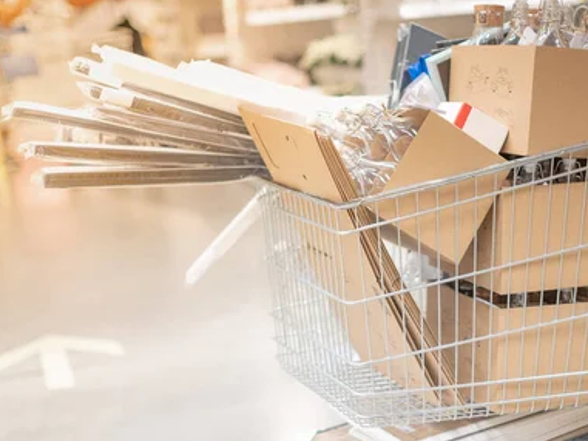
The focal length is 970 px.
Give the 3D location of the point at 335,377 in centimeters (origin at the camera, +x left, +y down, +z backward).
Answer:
(-8, 30, -187)

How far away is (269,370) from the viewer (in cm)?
328

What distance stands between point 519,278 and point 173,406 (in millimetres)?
1644

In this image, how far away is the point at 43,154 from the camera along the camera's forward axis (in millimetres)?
1670

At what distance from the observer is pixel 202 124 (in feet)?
5.88

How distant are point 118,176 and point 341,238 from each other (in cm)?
42

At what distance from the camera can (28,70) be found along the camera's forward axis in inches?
273

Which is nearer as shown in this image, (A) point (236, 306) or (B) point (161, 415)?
(B) point (161, 415)

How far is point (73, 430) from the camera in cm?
296

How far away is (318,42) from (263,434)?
4756mm

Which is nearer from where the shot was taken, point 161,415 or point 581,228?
point 581,228

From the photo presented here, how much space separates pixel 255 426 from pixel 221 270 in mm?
1566

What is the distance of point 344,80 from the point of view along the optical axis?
6.98 m

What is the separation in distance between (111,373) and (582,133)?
216 cm

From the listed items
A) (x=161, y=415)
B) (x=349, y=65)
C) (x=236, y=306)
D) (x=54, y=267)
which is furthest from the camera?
(x=349, y=65)

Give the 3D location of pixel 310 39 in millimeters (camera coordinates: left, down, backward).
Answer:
(-138, -1465, -7887)

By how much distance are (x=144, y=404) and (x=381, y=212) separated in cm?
167

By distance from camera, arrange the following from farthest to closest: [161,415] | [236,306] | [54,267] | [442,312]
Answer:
[54,267]
[236,306]
[161,415]
[442,312]

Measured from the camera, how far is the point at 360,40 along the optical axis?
6347 mm

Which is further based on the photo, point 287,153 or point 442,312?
point 442,312

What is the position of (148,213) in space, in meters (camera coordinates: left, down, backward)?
(0.83, -0.04, -5.68)

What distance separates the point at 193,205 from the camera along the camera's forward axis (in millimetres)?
5825

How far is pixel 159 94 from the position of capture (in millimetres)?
1748
